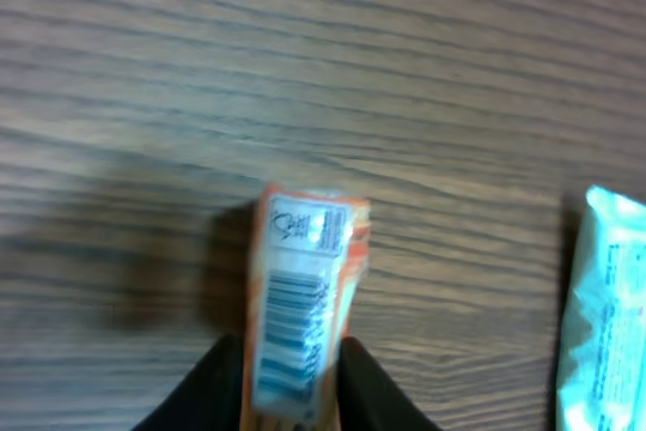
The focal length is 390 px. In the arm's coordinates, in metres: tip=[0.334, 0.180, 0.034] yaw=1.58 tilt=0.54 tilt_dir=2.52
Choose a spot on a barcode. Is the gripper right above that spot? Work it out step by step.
Barcode: at (294, 310)
Spot straight below the gripper: (292, 356)
Error right in the picture ≈ -0.005 m
Error up in the picture ≈ 0.016 m
Picture right, in the arm's axes = (cos(yaw), sin(yaw)) = (cos(1.58), sin(1.58)) = (-0.009, 1.000)
Picture up, in the arm's axes = (-sin(yaw), cos(yaw)) = (-1.000, -0.009)
Move = error right × picture right + error up × picture up = -0.005 × (-0.009, 1.000) + 0.016 × (-1.000, -0.009) = (-0.016, -0.005) m
Target = tip + move = (0.334, 0.180) + (-0.016, -0.005) = (0.318, 0.175) m
Length of the move = √((-0.016)² + (-0.005)²) = 0.017 m
Lined up (within 0.02 m)? 0.017 < 0.02, so yes
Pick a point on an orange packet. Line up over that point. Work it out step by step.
Orange packet: at (309, 258)
Spot straight below the gripper: (292, 356)
Error right in the picture ≈ -0.003 m
Error up in the picture ≈ 0.026 m
Picture right, in the arm's axes = (cos(yaw), sin(yaw)) = (cos(1.58), sin(1.58)) = (-0.009, 1.000)
Picture up, in the arm's axes = (-sin(yaw), cos(yaw)) = (-1.000, -0.009)
Move = error right × picture right + error up × picture up = -0.003 × (-0.009, 1.000) + 0.026 × (-1.000, -0.009) = (-0.026, -0.003) m
Target = tip + move = (0.334, 0.180) + (-0.026, -0.003) = (0.308, 0.177) m
Length of the move = √((-0.026)² + (-0.003)²) = 0.026 m
Lined up to begin with (within 0.02 m)? 0.026 ≥ 0.02, so no
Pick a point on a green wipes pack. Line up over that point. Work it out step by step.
Green wipes pack: at (620, 346)
Spot straight below the gripper: (292, 356)
Error right in the picture ≈ 0.152 m
Error up in the picture ≈ -0.019 m (measured parallel to the ground, though from here the point appears above the landing spot)
Picture right, in the arm's axes = (cos(yaw), sin(yaw)) = (cos(1.58), sin(1.58)) = (-0.009, 1.000)
Picture up, in the arm's axes = (-sin(yaw), cos(yaw)) = (-1.000, -0.009)
Move = error right × picture right + error up × picture up = 0.152 × (-0.009, 1.000) + (-0.019) × (-1.000, -0.009) = (0.018, 0.152) m
Target = tip + move = (0.334, 0.180) + (0.018, 0.152) = (0.352, 0.332) m
Length of the move = √(0.018² + 0.152²) = 0.153 m
Lined up to begin with (within 0.02 m)? 0.153 ≥ 0.02, so no
